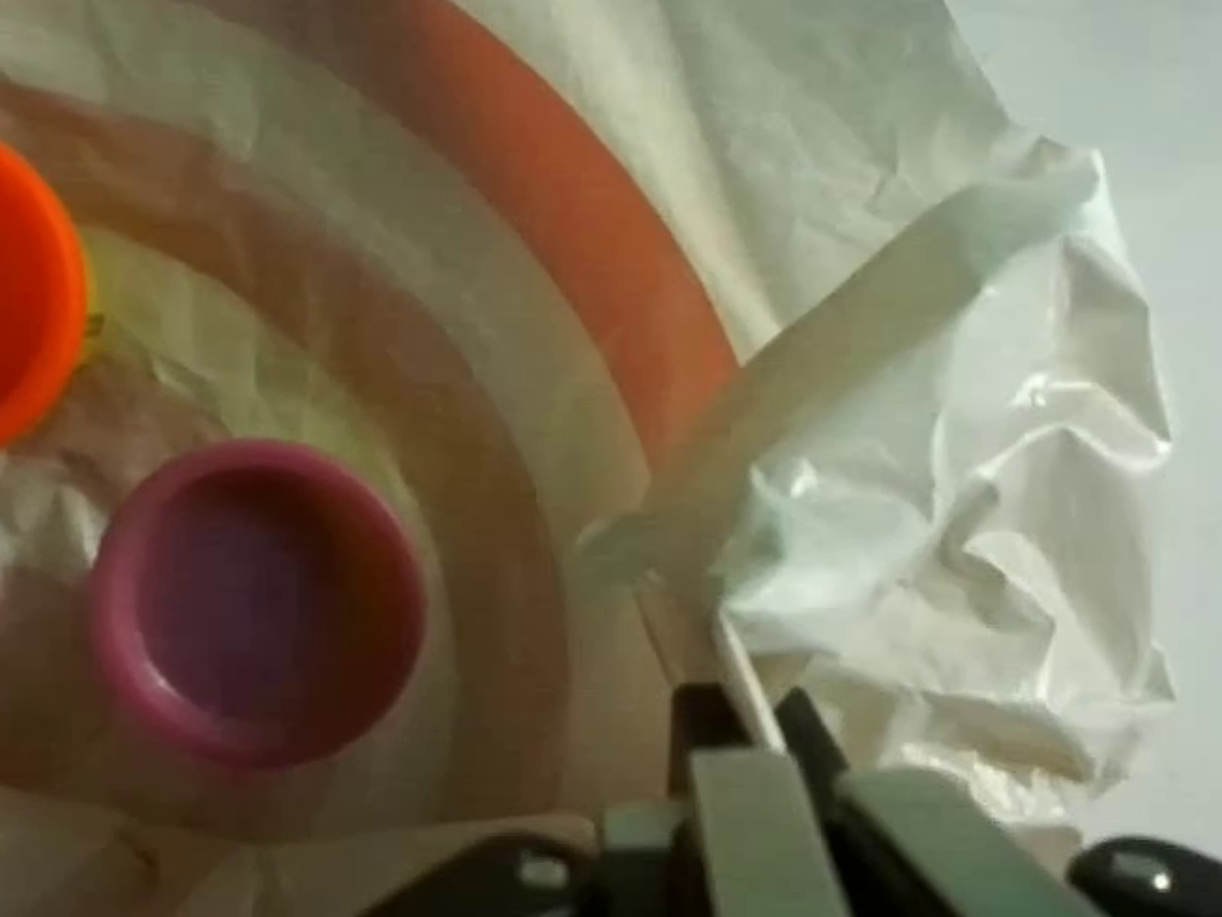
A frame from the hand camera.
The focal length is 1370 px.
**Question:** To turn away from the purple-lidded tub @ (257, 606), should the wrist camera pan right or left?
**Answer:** Right

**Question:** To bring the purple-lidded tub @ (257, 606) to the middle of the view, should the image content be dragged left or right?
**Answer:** Right

